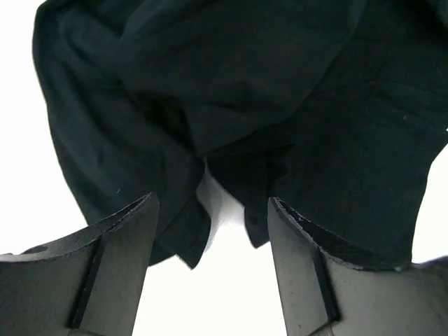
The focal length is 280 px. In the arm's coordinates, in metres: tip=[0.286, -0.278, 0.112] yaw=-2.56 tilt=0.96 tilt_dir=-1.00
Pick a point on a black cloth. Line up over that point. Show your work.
Black cloth: pixel (310, 103)
Going straight down, the gripper lands at: (216, 198)
Offset right in the picture ~ 0.083 m
Offset up in the picture ~ 0.084 m
Picture right, in the arm's axes = (cos(yaw), sin(yaw)) = (cos(-2.56), sin(-2.56)) = (-0.836, -0.549)
Picture up, in the arm's axes = (-sin(yaw), cos(yaw)) = (0.549, -0.836)
Move = offset right * picture right + offset up * picture up = 0.083 * (-0.836, -0.549) + 0.084 * (0.549, -0.836) = (-0.023, -0.116) m
Target = tip + move = (0.286, -0.278) + (-0.023, -0.116) = (0.263, -0.394) m
Length of the move = sqrt((-0.023)**2 + (-0.116)**2) = 0.118 m
Lined up before moving (within 0.02 m)? 0.118 >= 0.02, so no
